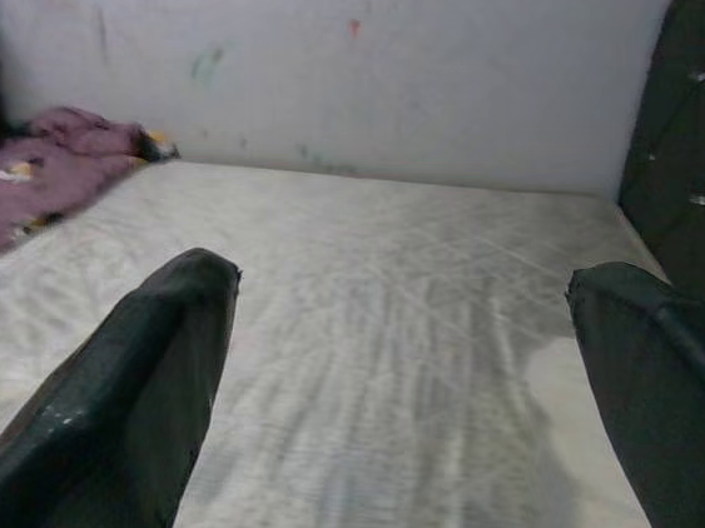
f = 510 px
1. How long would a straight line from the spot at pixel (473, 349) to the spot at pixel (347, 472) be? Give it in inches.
Roughly 11.0 inches in a straight line.
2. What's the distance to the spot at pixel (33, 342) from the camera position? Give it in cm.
Looks like 76.0 centimetres.
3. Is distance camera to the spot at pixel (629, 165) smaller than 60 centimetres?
No
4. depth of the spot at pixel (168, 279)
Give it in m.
Maybe 0.081 metres.
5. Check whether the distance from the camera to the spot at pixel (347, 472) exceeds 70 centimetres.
No
